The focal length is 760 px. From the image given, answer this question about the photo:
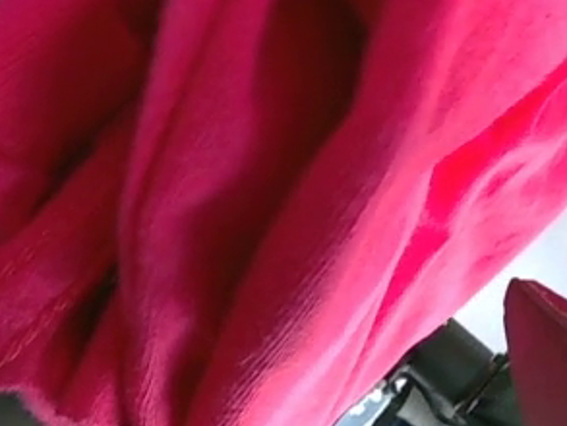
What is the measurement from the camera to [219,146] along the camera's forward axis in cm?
9.1

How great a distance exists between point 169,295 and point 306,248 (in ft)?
0.06

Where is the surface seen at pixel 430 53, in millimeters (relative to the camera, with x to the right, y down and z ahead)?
(17, -18, 86)

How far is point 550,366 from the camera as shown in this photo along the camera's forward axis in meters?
0.12

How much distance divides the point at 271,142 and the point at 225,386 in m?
0.04

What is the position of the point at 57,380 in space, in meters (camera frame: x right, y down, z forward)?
(-0.030, 0.022, 0.102)

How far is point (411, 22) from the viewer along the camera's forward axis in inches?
3.34

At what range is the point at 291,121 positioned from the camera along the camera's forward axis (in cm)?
9.6

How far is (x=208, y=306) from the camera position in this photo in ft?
0.34

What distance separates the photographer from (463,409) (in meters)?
0.67

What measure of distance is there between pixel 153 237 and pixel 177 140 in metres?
0.01

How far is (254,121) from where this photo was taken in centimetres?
9.3

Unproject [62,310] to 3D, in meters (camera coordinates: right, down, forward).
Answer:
(-0.028, 0.013, 0.099)

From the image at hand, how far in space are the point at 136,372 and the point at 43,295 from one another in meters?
0.02

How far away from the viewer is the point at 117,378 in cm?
10.4

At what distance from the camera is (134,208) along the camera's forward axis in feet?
0.30

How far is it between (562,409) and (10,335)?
0.263 ft

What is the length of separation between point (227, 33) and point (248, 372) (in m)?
0.05
